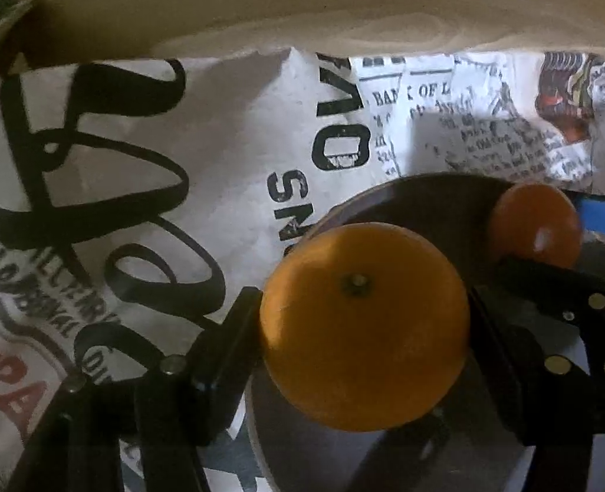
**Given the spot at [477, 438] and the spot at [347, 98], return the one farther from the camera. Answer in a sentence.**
Measured from the camera, the farther of the spot at [477, 438] and the spot at [347, 98] is the spot at [347, 98].

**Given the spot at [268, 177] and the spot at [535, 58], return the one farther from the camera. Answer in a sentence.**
Measured from the camera, the farther of the spot at [268, 177] and the spot at [535, 58] is the spot at [535, 58].

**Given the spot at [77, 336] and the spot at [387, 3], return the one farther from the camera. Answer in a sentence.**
Measured from the camera, the farther of the spot at [77, 336] and the spot at [387, 3] is the spot at [387, 3].

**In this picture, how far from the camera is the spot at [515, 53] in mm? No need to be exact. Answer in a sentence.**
The distance from the camera to the spot at [515, 53] is 212 millimeters.

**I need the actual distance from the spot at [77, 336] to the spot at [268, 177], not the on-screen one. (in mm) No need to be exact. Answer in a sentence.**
Between the spot at [77, 336] and the spot at [268, 177], the distance is 126 millimeters.

